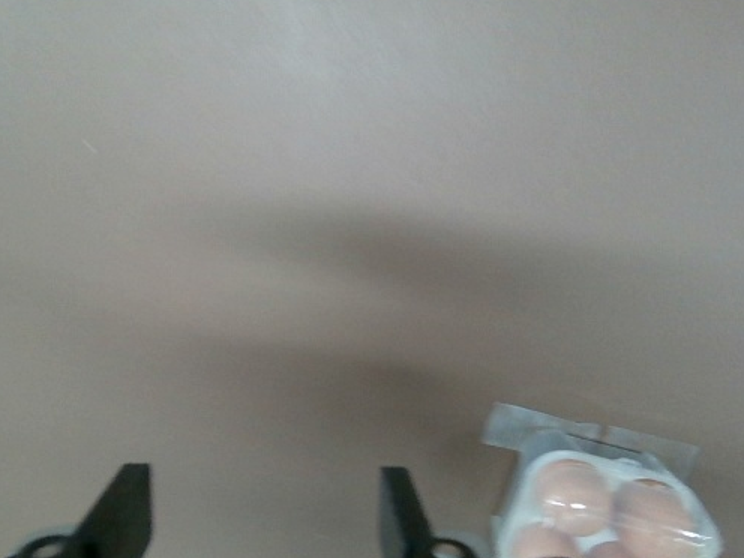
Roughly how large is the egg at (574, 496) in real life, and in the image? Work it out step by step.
True size ≈ 3.9 cm
Endpoints: (541, 508), (606, 486)
Apparent size = √((606 - 541)² + (508 - 486)²) = 69 px
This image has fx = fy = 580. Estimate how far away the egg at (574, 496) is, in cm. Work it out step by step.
Distance = focal length · true size / apparent size = 580 · 3.9 / 69 = 32.8 cm
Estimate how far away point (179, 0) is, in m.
0.332
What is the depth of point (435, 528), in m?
0.401
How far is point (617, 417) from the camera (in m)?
0.365
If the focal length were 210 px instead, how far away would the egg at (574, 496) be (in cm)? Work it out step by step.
Distance = focal length · true size / apparent size = 210 · 3.9 / 69 = 11.9 cm
